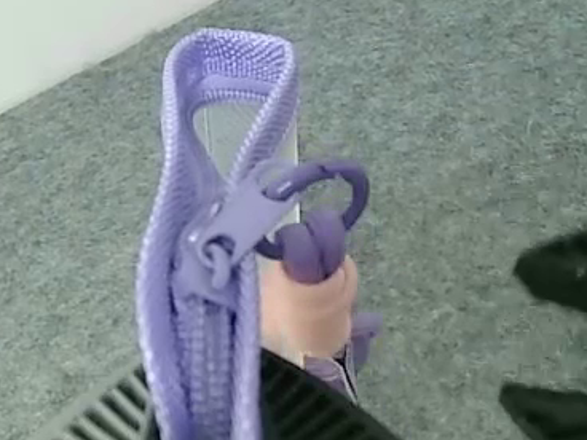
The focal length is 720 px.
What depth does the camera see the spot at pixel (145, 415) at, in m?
0.105 m
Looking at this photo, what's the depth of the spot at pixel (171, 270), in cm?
11.7 cm
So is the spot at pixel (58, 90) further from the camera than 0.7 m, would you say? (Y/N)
N
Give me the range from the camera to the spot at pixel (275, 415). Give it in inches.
4.3 in
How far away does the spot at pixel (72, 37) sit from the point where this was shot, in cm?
50.4 cm
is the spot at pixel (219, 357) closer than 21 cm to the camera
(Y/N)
Y
